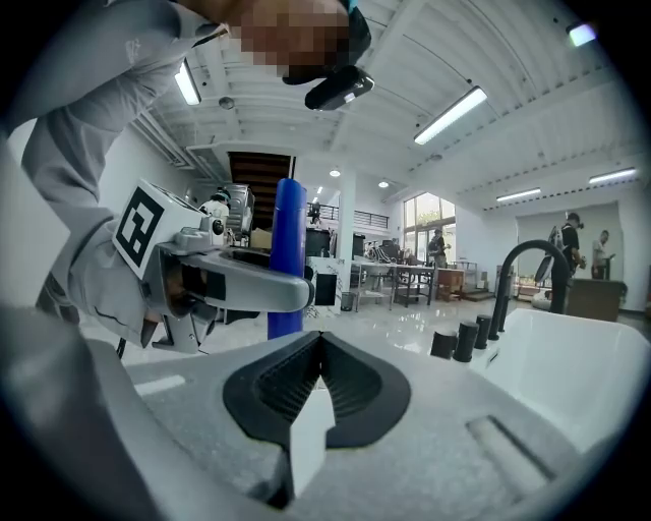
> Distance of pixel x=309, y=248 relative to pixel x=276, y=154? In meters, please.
1.81 m
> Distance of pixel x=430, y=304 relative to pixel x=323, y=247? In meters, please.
2.39 m
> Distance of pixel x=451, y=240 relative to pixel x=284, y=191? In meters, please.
5.80 m
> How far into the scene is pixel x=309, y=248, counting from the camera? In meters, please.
2.61 m
